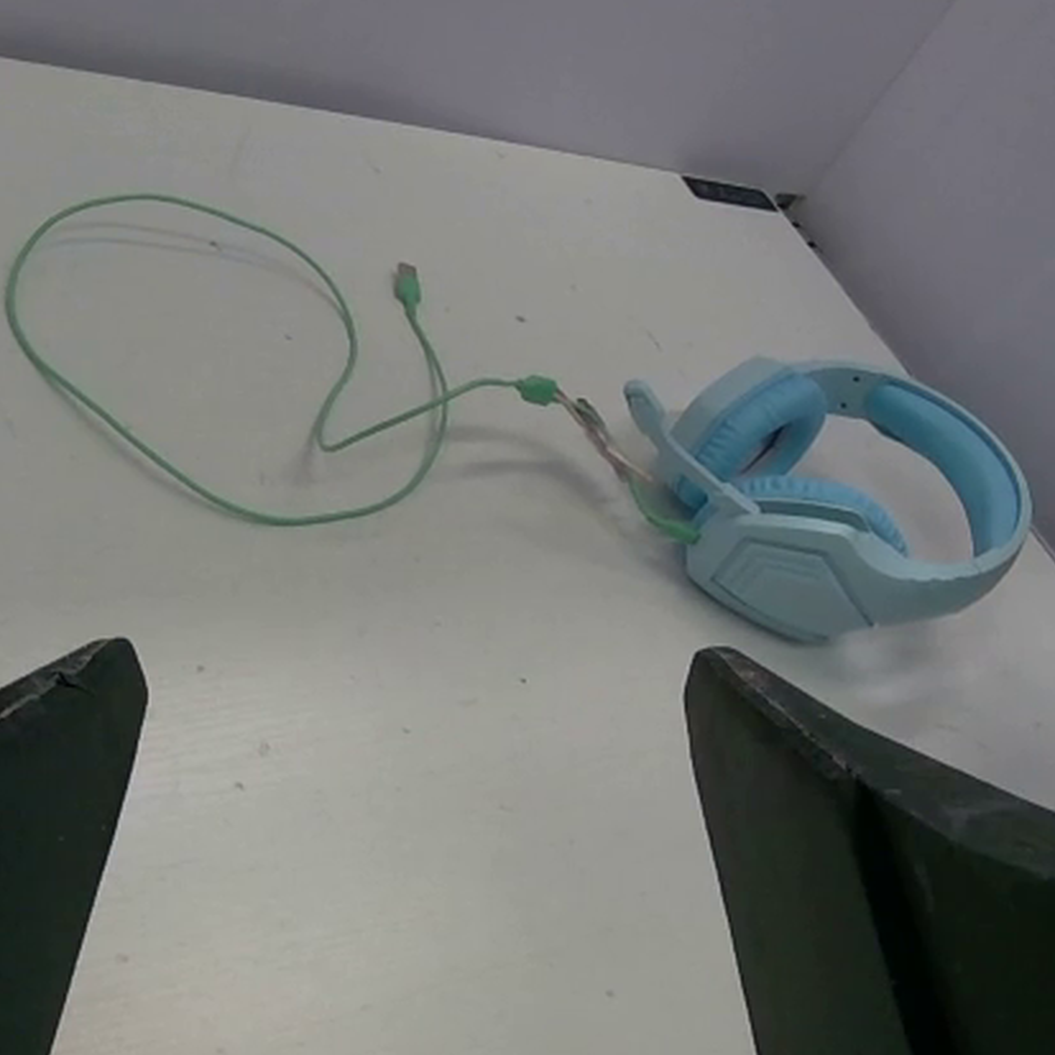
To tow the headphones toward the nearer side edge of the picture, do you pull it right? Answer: yes
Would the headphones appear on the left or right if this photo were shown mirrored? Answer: left
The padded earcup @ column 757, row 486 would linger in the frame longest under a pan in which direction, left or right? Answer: right
